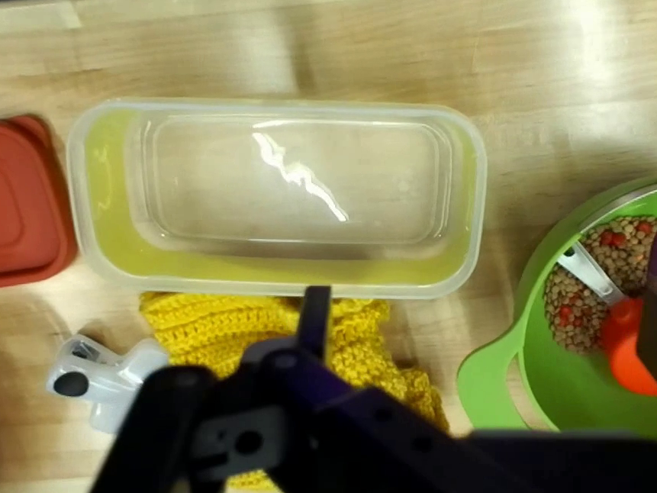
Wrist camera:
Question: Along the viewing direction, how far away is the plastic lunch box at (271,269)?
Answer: It's about 38.7 cm away.

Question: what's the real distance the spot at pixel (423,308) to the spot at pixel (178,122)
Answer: roughly 21.5 cm

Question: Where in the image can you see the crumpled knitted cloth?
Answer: (202,327)

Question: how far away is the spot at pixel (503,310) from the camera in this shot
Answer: Maybe 40.3 cm.

